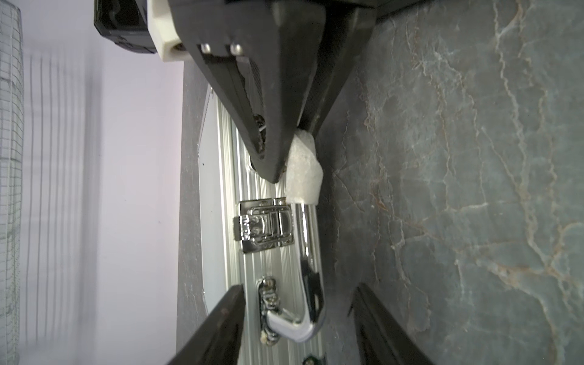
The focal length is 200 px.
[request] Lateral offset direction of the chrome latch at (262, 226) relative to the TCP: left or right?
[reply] Confirmed: left.
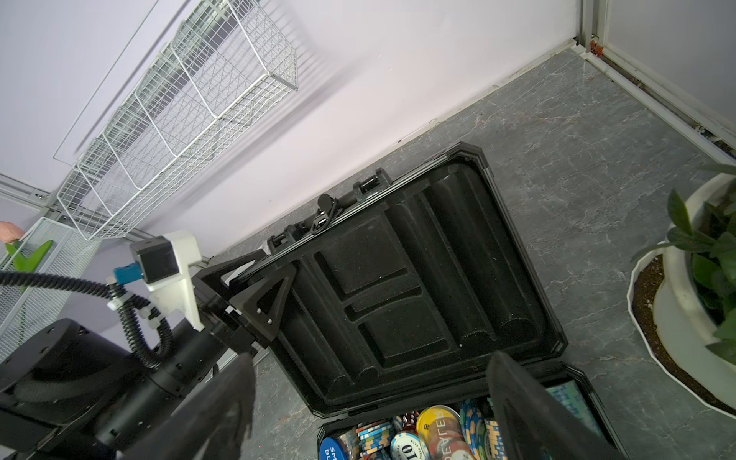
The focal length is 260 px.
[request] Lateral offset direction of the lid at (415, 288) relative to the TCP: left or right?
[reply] Confirmed: right.
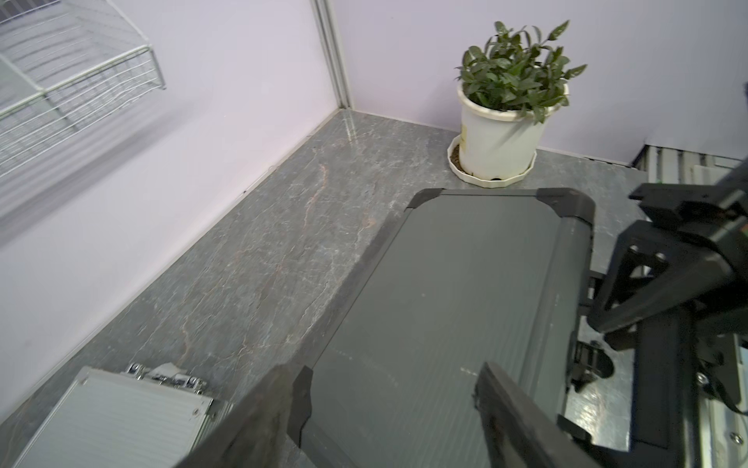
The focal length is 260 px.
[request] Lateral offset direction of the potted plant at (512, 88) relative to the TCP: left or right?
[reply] Confirmed: right.
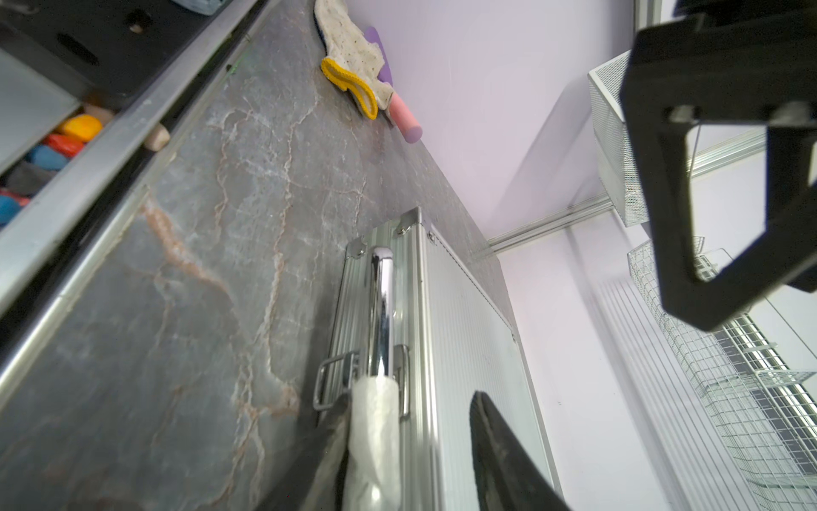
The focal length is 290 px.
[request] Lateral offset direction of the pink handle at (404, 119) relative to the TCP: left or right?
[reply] Confirmed: left.
